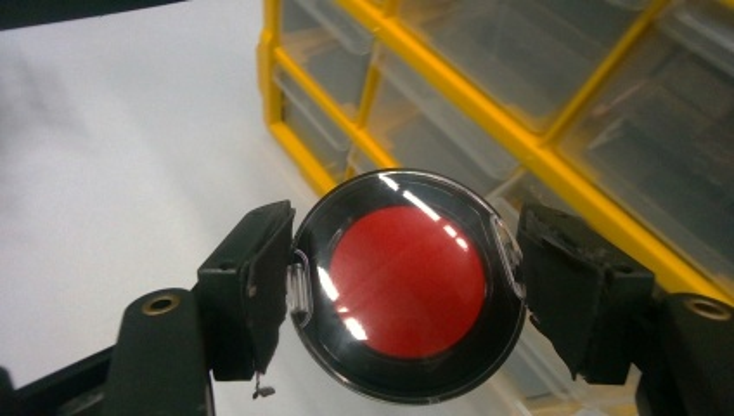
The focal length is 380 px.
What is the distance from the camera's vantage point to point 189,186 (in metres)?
0.385

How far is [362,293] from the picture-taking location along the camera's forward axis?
0.077 m

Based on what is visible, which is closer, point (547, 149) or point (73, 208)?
point (547, 149)

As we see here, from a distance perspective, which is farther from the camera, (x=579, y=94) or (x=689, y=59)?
(x=579, y=94)

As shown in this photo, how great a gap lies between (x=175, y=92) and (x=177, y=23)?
14.3 cm

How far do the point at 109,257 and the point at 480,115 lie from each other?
329 mm

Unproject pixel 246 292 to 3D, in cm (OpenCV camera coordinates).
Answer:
(-2.2, 1.5, 6.8)

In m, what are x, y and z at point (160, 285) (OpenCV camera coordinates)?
(-0.179, 0.068, 0.326)

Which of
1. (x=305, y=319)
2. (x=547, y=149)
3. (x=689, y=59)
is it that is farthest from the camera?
(x=547, y=149)

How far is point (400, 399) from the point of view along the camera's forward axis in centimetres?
6.9

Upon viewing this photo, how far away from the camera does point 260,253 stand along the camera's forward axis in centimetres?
7.3

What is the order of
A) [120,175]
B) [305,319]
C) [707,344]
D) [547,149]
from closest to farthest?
[707,344], [305,319], [547,149], [120,175]

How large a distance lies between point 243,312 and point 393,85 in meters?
0.213

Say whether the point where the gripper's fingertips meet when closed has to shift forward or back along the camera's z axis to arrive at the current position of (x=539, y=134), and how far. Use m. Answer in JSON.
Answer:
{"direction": "forward", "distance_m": 0.074}

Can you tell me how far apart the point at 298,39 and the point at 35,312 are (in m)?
0.305

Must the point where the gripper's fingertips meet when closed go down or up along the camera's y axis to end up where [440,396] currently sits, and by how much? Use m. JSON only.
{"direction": "down", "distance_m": 0.028}

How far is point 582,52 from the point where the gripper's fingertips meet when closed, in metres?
0.115

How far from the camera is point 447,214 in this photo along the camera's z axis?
8.6 cm

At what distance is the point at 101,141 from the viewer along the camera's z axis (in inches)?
15.56

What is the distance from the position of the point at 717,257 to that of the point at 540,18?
12.3 centimetres

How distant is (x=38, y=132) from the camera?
0.388 meters

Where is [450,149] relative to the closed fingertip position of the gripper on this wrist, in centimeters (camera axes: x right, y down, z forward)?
(4.4, -4.2, 12.2)

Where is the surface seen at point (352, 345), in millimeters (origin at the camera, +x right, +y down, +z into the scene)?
(-3, 27, 73)

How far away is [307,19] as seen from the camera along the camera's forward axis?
29.4 cm

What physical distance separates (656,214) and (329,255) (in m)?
0.156

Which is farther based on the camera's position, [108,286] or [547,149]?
[108,286]

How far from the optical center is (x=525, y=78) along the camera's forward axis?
0.588 ft
